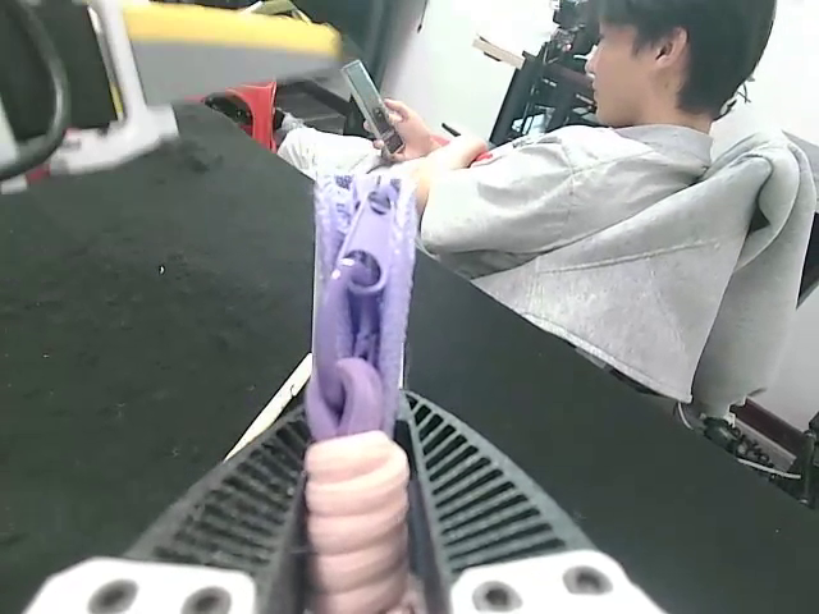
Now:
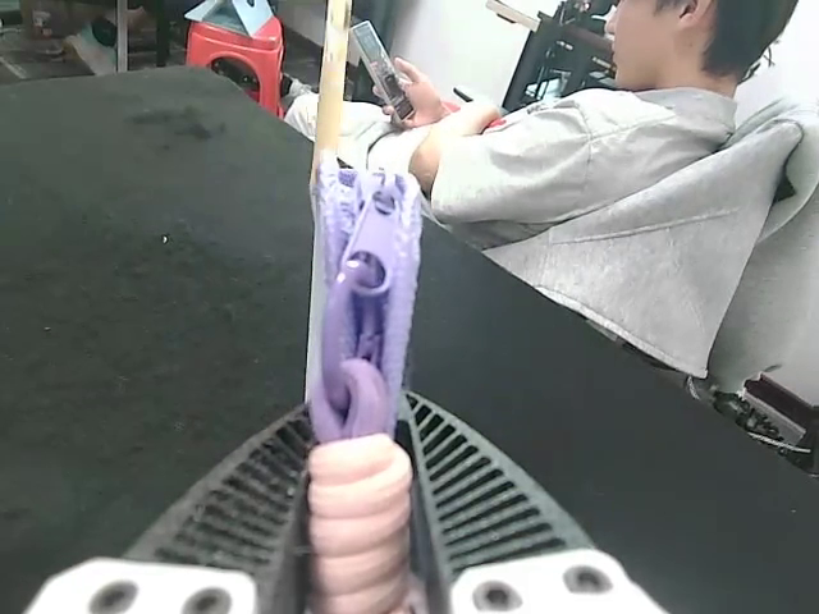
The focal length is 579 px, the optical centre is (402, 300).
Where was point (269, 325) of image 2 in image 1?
[264, 352]
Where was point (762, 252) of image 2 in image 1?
[738, 281]
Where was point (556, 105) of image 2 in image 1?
[539, 140]
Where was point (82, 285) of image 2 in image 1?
[81, 315]
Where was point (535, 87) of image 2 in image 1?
[521, 122]
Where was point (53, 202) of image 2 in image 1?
[53, 234]
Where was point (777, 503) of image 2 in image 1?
[760, 524]
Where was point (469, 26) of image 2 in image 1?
[456, 63]
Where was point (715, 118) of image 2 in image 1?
[692, 153]
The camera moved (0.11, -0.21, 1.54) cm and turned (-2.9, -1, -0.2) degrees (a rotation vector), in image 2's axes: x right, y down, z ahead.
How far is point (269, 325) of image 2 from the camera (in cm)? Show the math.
Same point in image 1: (264, 352)
Lens distortion: small
Corrected for the turn = (264, 352) rotated by (2.9, 1, 0.2) degrees = (275, 322)
Parallax in x = 275 - 269 = 6 px, too small to triangulate
Depth ≈ 45.8 cm
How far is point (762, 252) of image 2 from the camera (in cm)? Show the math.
Same point in image 1: (738, 281)
Lens distortion: small
Corrected for the turn = (738, 281) rotated by (2.9, 1, 0.2) degrees = (753, 252)
Parallax in x = 753 - 762 = -9 px, too small to triangulate
Depth ≈ 64.1 cm
